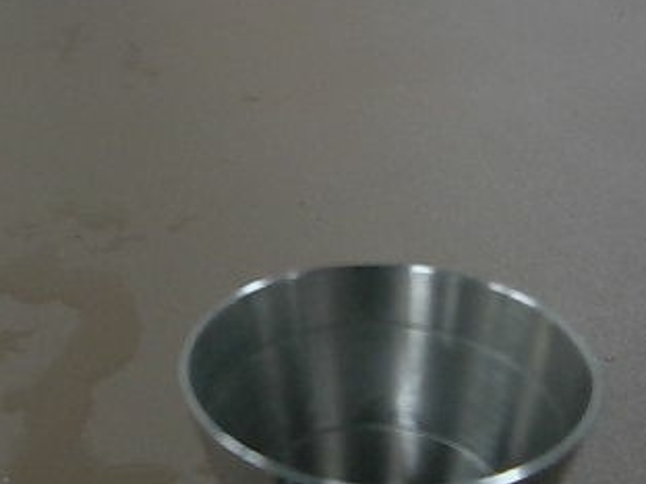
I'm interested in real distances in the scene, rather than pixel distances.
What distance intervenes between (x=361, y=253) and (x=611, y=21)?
0.216 meters

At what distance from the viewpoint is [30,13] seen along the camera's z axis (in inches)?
18.54

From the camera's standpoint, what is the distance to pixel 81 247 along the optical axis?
0.325 meters

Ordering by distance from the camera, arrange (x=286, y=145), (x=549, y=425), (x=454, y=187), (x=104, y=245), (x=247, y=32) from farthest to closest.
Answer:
(x=247, y=32) > (x=286, y=145) > (x=454, y=187) > (x=104, y=245) > (x=549, y=425)

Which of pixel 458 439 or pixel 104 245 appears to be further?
pixel 104 245

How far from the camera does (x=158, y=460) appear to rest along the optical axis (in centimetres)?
25.5

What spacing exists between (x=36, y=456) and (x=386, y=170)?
16.6cm

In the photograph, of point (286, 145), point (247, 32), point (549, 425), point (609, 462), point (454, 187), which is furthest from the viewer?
point (247, 32)

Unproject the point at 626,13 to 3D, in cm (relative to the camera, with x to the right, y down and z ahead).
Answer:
(14.8, -11.2, 46.8)

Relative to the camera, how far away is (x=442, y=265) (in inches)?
12.49

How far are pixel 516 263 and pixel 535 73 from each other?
132 mm

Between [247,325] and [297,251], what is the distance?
13.0 cm

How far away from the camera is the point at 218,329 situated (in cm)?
18.9

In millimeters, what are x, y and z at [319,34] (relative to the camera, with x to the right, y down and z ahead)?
(-1, -99, 451)

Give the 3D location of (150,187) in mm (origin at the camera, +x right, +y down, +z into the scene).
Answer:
(-64, -20, 352)

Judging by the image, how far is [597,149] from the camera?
37.1 cm

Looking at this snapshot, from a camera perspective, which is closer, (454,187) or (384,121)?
(454,187)

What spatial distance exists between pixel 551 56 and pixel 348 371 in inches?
10.72

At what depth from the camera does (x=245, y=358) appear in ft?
0.636

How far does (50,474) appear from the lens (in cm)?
25.2

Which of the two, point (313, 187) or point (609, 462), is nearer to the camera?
point (609, 462)

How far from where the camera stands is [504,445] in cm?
19.2

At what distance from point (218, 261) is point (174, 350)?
0.042 meters
